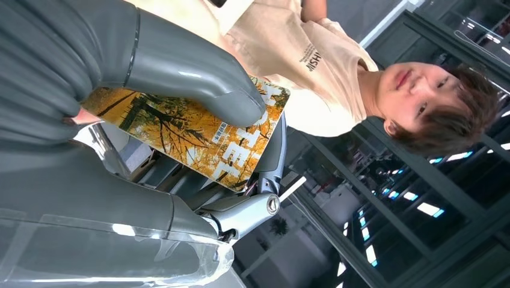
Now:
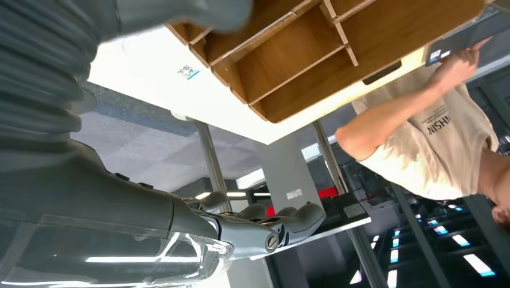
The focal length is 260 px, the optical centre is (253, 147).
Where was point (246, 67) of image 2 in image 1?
out of view
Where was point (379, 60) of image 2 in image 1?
out of view
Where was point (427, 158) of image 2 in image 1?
[313, 83]
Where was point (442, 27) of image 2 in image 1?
out of view
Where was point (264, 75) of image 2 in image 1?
out of view
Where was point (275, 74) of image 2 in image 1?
out of view
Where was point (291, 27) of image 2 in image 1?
out of view
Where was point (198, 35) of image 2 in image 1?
out of view
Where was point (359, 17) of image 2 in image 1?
out of view
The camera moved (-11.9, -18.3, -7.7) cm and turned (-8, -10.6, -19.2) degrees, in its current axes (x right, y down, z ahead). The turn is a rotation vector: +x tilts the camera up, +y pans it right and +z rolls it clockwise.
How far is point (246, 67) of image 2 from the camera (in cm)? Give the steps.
Match in image 1: out of view, so can't triangulate
Depth by eye ≈ 26.3 cm
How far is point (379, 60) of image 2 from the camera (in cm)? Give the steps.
Match in image 1: out of view, so can't triangulate
Depth by eye ≈ 22.0 cm
